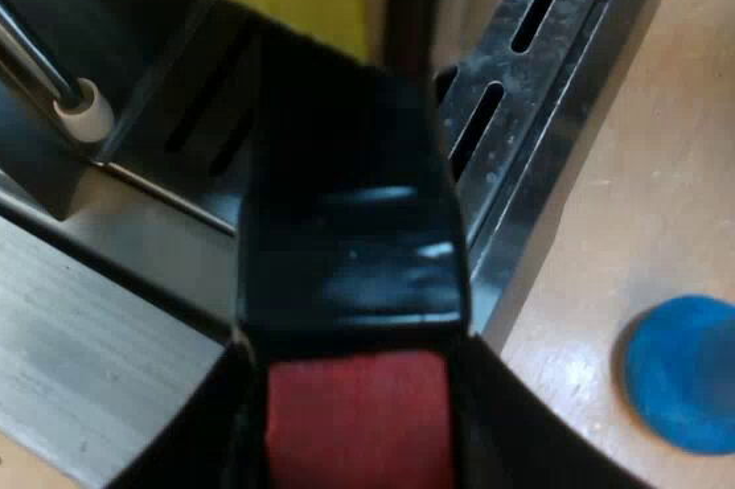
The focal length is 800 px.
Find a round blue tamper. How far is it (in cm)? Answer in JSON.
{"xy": [681, 373], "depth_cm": 25.1}
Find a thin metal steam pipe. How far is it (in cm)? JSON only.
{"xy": [7, 33], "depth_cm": 18.0}
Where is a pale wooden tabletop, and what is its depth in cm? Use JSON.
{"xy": [628, 225], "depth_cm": 28.8}
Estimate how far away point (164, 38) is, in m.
0.253
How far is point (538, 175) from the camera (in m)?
0.240
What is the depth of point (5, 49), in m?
0.186
